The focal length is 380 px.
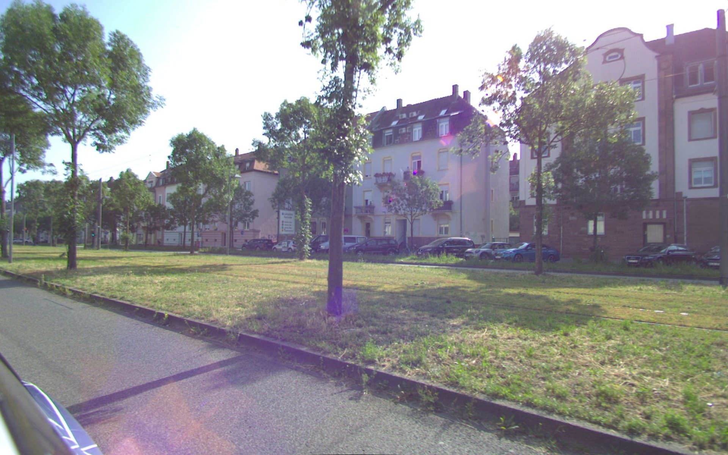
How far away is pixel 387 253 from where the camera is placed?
1189 inches

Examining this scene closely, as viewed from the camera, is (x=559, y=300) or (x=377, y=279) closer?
(x=559, y=300)

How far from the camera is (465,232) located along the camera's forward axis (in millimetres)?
37956

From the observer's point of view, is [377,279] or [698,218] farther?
[698,218]

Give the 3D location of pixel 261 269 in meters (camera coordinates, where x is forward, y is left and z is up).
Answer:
(17.19, 4.41, -1.89)

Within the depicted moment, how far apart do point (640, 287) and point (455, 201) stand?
2791cm

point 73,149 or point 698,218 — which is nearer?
point 73,149

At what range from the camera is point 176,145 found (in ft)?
96.7

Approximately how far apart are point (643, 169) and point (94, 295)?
2528 centimetres

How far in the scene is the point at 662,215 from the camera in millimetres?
28002

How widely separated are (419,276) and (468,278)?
1.82 metres

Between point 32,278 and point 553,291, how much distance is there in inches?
645

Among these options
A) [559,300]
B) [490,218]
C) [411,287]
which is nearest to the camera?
[559,300]

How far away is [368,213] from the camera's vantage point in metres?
45.6

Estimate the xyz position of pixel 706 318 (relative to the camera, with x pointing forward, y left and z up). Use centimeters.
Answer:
(642, -590, -152)

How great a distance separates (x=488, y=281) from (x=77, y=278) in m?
13.5

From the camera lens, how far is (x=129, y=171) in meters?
39.4

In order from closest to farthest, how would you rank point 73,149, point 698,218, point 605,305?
point 605,305 → point 73,149 → point 698,218

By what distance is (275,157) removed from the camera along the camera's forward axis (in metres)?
23.5

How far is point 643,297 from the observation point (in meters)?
8.94

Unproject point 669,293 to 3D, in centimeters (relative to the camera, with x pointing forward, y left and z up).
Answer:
(977, -803, -168)

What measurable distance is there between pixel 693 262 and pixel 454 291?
1627 centimetres

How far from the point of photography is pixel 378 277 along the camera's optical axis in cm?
1331
